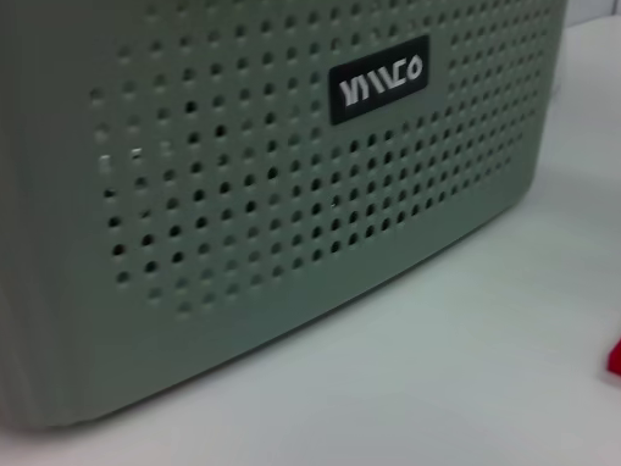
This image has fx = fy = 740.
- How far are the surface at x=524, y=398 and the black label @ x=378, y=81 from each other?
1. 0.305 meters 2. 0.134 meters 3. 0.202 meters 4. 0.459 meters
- 2
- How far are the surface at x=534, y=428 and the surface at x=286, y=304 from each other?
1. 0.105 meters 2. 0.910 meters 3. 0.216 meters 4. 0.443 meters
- 1
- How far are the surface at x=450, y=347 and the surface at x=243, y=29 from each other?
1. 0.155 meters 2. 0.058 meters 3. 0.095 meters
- 1
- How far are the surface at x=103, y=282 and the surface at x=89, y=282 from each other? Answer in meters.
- 0.004 meters
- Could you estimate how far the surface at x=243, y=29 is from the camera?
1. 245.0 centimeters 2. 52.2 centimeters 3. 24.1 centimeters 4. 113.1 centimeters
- 3
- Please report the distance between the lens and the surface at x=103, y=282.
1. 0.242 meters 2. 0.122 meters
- 1
